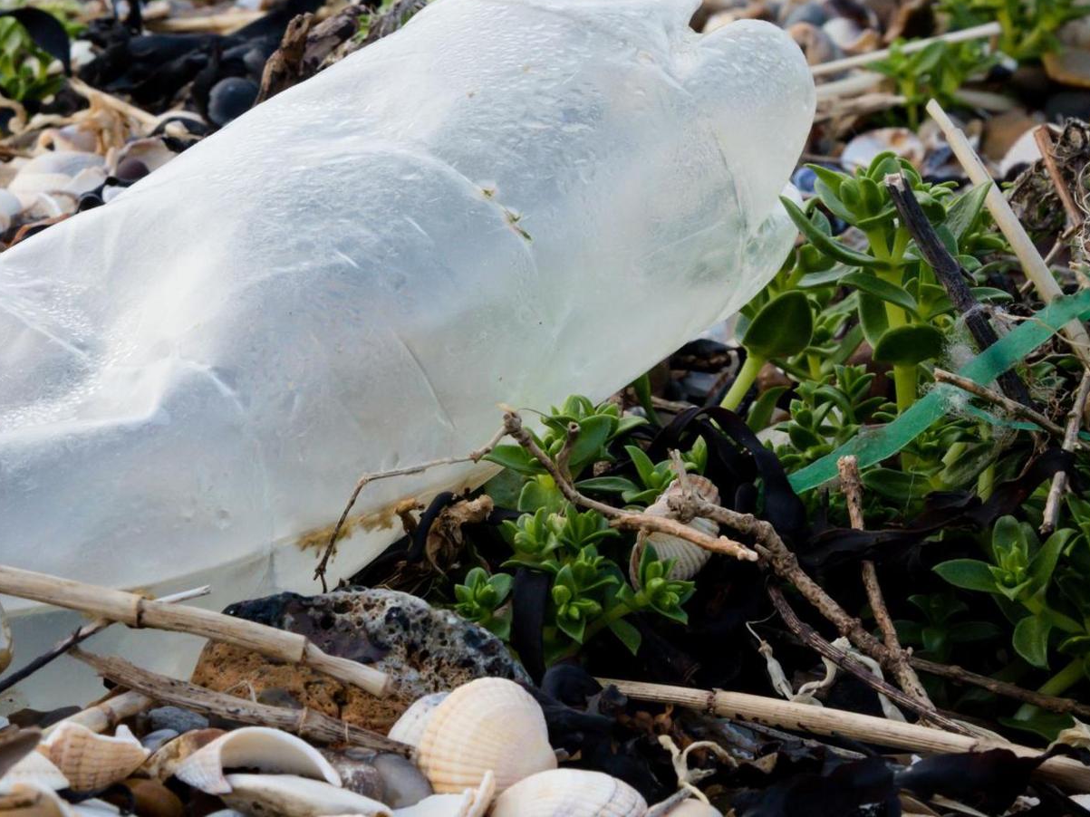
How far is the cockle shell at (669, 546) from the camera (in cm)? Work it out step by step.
Opposite edges: (685, 473), (685, 580)
Physical size ≈ 2.2 cm
Size in pixels = 580 − 473 = 107 px
Focal length ≈ 5330 px
Depth = focal length × physical size ÷ size in pixels = 5330 × 2.2 ÷ 107 = 109.6 cm
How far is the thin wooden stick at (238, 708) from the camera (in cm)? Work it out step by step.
Opposite edges: (72, 656), (407, 748)
Physical size ≈ 6.9 cm
Size in pixels = √((407 − 72)² + (748 − 656)²) = 347 px
Depth = focal length × physical size ÷ size in pixels = 5330 × 6.9 ÷ 347 = 106.0 cm
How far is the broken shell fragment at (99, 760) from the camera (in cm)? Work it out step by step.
Opposite edges: (64, 720), (119, 782)
Physical size ≈ 1.6 cm
Size in pixels = √((119 − 64)² + (782 − 720)²) = 83 px
Depth = focal length × physical size ÷ size in pixels = 5330 × 1.6 ÷ 83 = 102.7 cm
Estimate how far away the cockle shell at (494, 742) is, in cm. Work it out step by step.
Opposite edges: (414, 758), (556, 758)
Physical size ≈ 2.8 cm
Size in pixels = 556 − 414 = 142 px
Depth = focal length × physical size ÷ size in pixels = 5330 × 2.8 ÷ 142 = 105.1 cm
